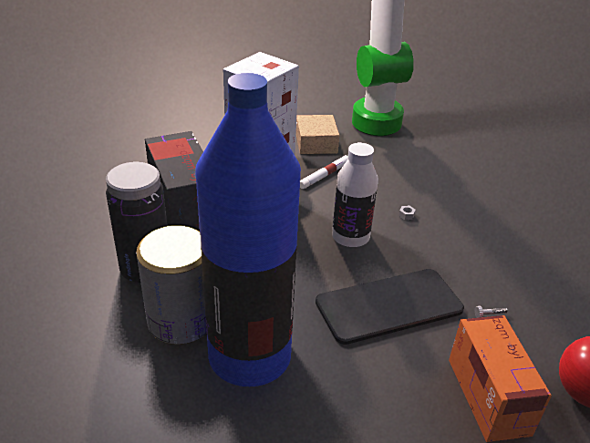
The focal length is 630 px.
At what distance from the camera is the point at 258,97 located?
0.47 meters

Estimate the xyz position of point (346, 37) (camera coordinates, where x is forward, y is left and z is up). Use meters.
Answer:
(1.389, -0.114, 0.402)

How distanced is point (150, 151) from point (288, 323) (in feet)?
1.15

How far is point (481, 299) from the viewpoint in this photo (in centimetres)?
74.8

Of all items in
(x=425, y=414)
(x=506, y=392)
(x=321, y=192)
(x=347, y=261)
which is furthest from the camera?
(x=321, y=192)

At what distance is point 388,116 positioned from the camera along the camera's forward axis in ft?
3.38

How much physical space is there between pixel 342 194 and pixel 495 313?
0.23m

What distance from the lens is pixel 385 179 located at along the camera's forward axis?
94.6 cm

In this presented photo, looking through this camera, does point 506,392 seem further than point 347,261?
No

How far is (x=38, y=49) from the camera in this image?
128.1 cm

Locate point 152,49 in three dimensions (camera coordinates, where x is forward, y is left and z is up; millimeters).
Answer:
(1301, 294, 355)

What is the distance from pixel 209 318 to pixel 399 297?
242 mm

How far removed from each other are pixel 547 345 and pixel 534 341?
0.045ft

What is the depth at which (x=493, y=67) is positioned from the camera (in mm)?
1287

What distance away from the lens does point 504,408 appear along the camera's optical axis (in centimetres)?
56.4

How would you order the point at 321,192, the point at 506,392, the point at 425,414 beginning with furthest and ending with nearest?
1. the point at 321,192
2. the point at 425,414
3. the point at 506,392

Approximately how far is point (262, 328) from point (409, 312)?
207 mm

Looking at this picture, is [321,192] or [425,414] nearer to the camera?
[425,414]

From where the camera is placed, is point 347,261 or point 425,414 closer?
point 425,414

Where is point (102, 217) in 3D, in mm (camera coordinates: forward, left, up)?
(845, 260, 6)

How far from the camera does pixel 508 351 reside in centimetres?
60.1

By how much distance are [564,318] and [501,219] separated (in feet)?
0.62

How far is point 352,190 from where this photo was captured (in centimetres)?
76.4
